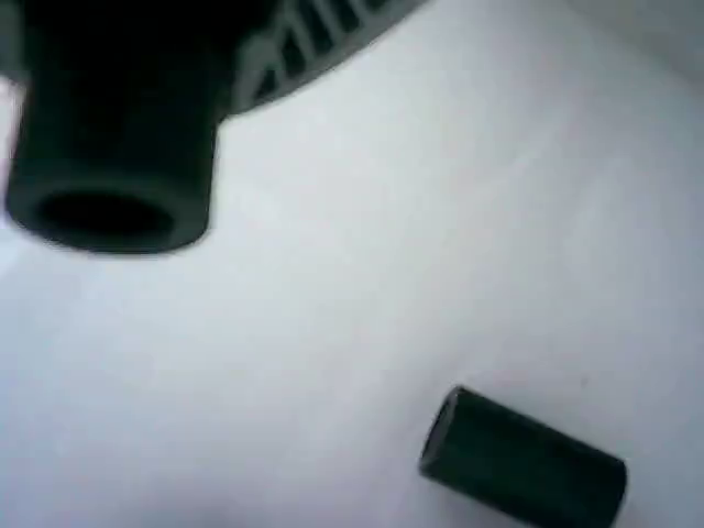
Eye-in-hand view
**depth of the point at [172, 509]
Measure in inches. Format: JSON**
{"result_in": 9.4}

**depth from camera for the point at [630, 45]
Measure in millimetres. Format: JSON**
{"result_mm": 238}

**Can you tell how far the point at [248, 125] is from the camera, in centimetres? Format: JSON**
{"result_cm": 22.4}

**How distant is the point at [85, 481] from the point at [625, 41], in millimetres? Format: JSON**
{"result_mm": 328}

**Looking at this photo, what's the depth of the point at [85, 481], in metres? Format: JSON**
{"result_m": 0.234}

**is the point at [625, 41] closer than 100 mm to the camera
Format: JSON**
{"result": false}

